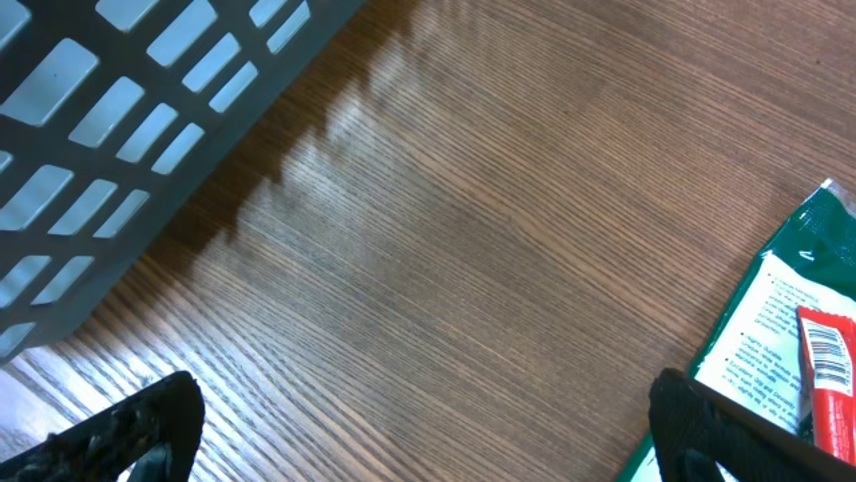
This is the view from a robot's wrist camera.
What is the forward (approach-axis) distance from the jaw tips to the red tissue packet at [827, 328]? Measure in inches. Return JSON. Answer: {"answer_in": 3.6}
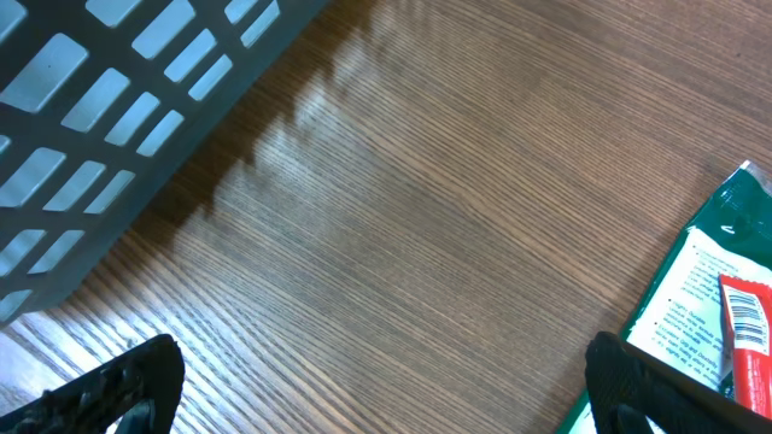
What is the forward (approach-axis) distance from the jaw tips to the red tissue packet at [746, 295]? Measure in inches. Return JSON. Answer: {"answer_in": 3.6}
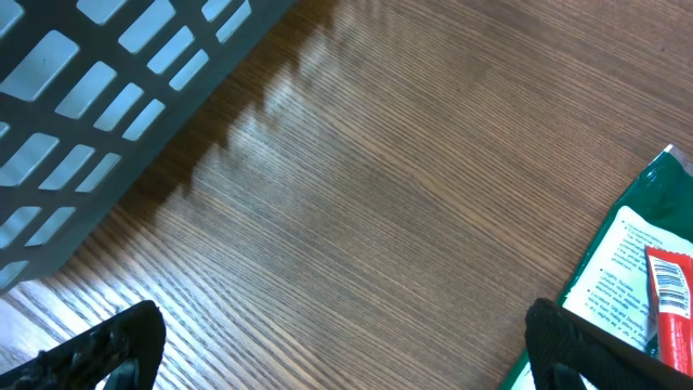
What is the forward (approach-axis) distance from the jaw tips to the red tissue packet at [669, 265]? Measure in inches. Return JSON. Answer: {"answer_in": 3.6}
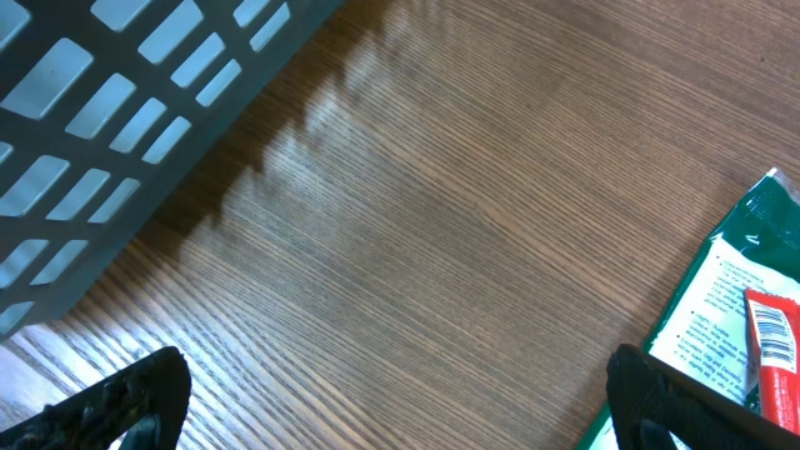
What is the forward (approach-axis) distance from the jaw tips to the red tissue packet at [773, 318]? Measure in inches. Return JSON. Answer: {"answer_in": 3.4}
